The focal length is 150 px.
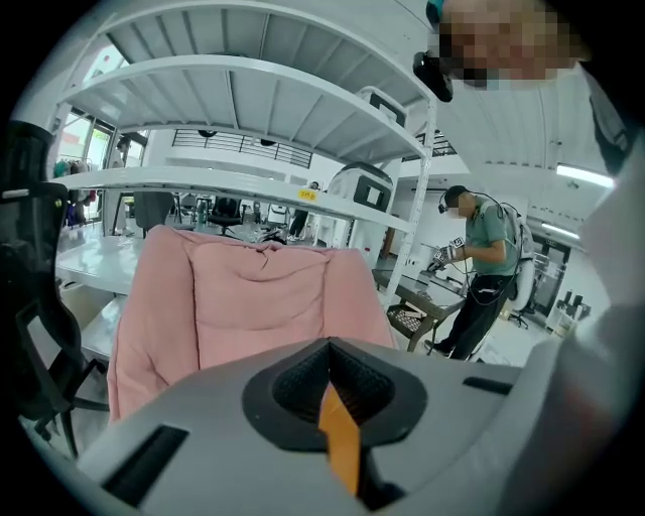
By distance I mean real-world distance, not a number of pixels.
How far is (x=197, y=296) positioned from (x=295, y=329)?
27.0 cm

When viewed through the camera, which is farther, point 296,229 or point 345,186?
point 296,229

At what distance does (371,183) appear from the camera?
0.707 metres

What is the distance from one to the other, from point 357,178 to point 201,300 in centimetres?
76.4

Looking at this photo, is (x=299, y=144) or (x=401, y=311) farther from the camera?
(x=401, y=311)

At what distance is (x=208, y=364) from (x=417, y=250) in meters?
4.867

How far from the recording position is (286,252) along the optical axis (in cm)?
41.8

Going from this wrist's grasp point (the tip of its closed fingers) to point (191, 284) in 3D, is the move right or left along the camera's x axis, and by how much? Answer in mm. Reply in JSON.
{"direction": "left", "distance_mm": 328}

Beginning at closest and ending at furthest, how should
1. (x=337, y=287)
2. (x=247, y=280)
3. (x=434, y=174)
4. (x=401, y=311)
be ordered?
(x=247, y=280), (x=337, y=287), (x=401, y=311), (x=434, y=174)

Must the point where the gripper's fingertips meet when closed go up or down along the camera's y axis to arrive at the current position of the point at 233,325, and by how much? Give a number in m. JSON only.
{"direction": "down", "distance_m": 0.111}

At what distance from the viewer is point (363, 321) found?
1.266 ft

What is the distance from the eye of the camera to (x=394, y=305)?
4.273ft

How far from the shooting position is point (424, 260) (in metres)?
3.722

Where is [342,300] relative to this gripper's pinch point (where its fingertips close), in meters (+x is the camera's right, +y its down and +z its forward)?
(0.040, 0.065, 0.316)

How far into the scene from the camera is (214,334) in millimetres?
302

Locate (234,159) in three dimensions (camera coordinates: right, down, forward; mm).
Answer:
(-3471, -3811, 4651)

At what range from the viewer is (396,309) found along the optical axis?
1.242 m

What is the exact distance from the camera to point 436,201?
3.527 meters

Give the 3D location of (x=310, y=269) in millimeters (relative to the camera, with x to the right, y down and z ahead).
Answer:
(-42, 29, 433)

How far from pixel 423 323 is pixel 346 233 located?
873 mm

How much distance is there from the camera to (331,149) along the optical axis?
36.35 inches

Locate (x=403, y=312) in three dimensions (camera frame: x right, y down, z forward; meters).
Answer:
(0.677, 0.464, 1.195)

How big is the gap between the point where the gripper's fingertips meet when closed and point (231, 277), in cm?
32.1

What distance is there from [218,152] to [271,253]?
22.211 ft

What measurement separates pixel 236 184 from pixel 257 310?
0.356 m

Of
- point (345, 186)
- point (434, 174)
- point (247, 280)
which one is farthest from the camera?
point (434, 174)

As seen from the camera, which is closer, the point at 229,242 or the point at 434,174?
the point at 229,242
